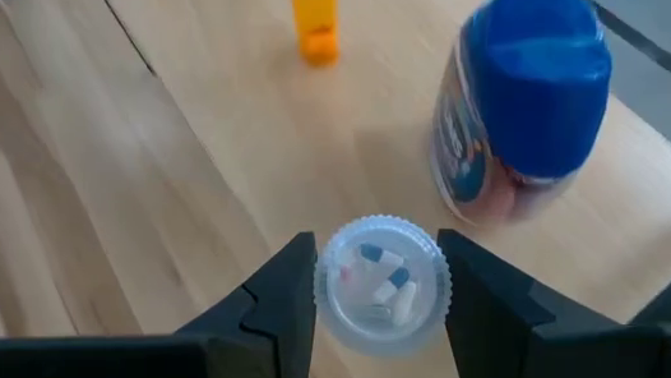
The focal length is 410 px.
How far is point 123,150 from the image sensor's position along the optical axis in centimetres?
38.6

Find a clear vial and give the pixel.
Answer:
[378,282]

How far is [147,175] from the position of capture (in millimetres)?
375

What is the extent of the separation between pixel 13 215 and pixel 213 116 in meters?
0.265

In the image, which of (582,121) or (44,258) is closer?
(582,121)

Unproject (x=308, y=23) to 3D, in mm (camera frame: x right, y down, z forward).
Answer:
(-14, -83, 205)

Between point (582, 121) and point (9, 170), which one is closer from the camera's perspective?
point (582, 121)

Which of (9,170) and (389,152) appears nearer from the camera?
(389,152)

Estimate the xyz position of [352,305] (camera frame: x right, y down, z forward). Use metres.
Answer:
(0.004, 0.026, 0.091)

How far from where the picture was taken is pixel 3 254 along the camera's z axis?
0.346 metres

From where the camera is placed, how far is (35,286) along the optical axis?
335mm

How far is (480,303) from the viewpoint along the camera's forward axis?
7.5cm

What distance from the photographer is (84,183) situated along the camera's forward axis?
1.221 ft

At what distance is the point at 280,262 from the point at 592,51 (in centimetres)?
10.8

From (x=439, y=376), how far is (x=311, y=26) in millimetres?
172

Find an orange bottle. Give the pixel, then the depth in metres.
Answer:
(314, 5), 0.192 metres

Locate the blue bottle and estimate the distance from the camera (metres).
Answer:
(522, 100), 0.119 metres

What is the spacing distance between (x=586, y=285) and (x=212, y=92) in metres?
0.207

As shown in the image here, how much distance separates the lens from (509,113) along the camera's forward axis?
0.124 meters

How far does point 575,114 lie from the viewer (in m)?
0.118
